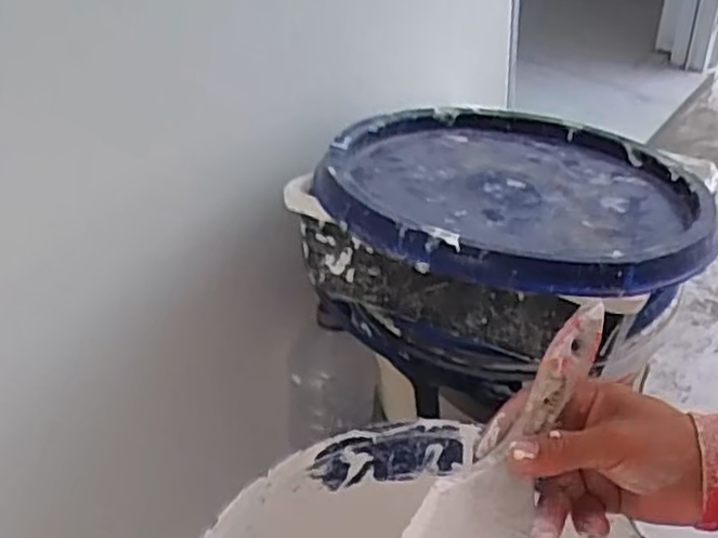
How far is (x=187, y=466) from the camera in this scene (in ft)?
2.82

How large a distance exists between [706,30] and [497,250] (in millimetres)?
1359

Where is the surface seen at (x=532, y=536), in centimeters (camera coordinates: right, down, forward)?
(9.3, 14.4, 40.7)

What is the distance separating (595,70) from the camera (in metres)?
1.58

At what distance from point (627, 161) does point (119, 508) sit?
0.62 metres

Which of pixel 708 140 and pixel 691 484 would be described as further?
pixel 708 140

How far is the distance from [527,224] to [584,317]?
0.17 metres

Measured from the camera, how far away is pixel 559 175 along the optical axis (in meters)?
0.67

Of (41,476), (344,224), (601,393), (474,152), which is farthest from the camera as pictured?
(41,476)

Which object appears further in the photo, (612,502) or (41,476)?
(41,476)

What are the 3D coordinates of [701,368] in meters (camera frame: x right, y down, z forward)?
(0.488, 0.139, 1.065)

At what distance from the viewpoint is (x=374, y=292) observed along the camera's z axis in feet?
2.05

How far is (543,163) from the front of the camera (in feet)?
2.25

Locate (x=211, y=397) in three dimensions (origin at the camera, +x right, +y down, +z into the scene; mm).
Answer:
(-144, 134, 836)

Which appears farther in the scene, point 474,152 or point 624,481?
point 474,152

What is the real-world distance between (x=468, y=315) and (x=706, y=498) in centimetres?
23.7

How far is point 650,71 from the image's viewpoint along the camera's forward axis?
1.61 meters

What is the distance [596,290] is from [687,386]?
0.64 m

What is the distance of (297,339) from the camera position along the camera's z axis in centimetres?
80.7

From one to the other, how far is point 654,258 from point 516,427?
0.17 m

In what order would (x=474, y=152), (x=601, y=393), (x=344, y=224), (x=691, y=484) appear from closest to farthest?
(x=691, y=484) → (x=601, y=393) → (x=344, y=224) → (x=474, y=152)

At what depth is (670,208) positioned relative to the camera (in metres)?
0.62

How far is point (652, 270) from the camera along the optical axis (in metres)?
0.51
